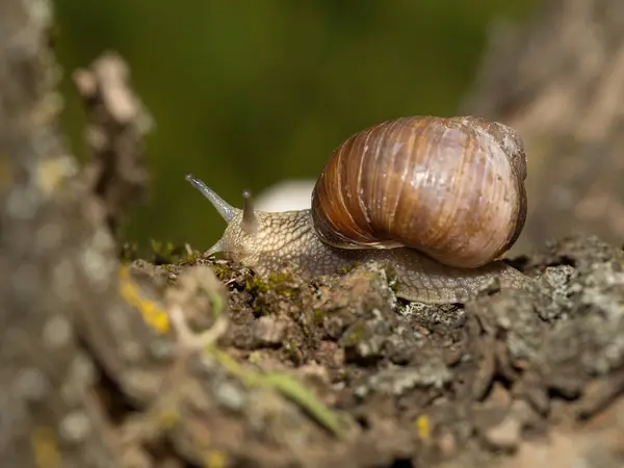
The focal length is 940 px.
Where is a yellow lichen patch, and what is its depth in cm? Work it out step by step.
Location: (143, 303)
Edges: (120, 267), (166, 332)
Span in the image = sqrt((166 - 120)^2 + (332 - 267)^2) = 80 px
Real span: about 1.2 cm
Distance = focal length * real span / span in the image = 940 * 1.2 / 80 = 14.1 cm
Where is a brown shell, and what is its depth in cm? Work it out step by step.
Location: (426, 189)
Edges: (314, 193), (522, 185)
Span in the image = sqrt((522 - 314)^2 + (193 - 185)^2) = 208 px
Real span: about 4.0 cm
Distance = focal length * real span / span in the image = 940 * 4.0 / 208 = 18.1 cm
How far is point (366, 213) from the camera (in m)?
0.186
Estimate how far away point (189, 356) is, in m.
0.138
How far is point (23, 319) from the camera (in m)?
0.128
